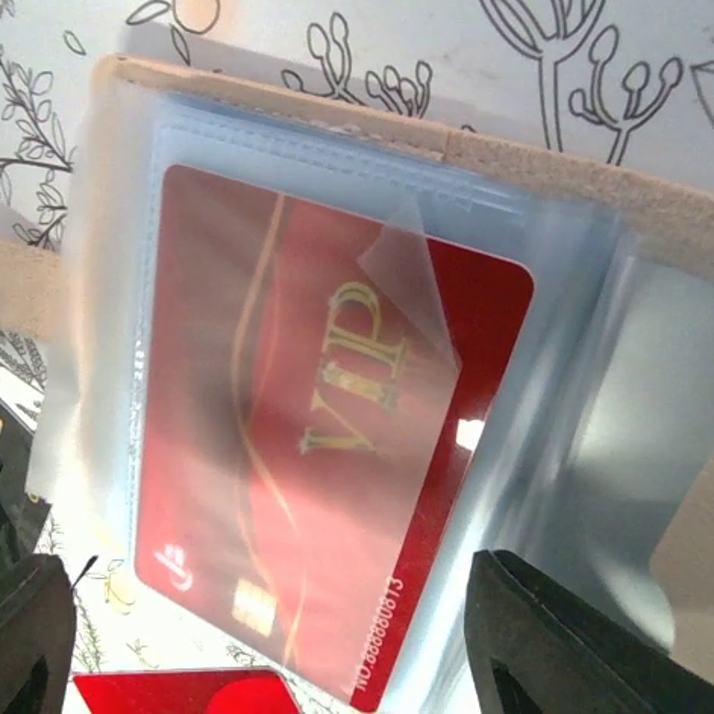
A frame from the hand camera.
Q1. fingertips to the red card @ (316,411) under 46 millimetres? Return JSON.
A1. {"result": true}

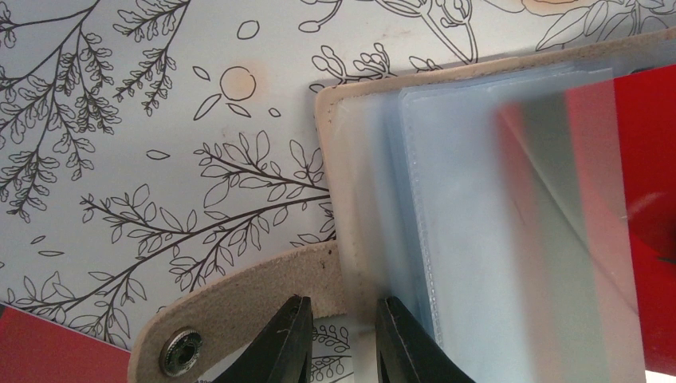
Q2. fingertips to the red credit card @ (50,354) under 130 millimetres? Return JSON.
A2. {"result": true}

